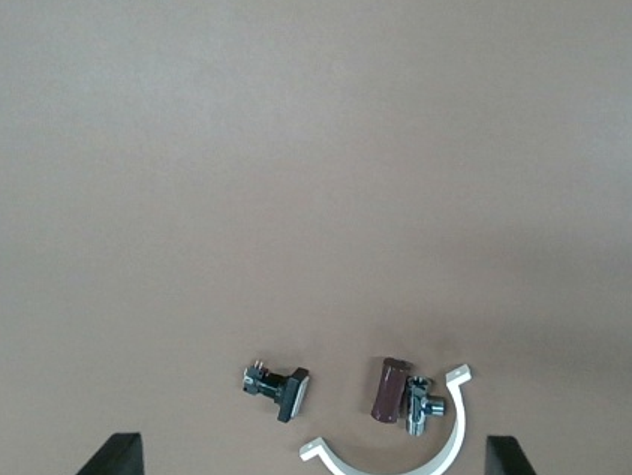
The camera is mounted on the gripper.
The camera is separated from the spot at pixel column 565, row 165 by 56.0 cm.
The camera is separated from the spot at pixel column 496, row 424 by 60.5 cm.
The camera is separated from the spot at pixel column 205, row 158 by 59.9 cm.
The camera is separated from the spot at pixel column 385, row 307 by 60.0 cm.
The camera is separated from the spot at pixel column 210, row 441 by 64.2 cm.
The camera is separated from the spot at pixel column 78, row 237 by 62.5 cm.
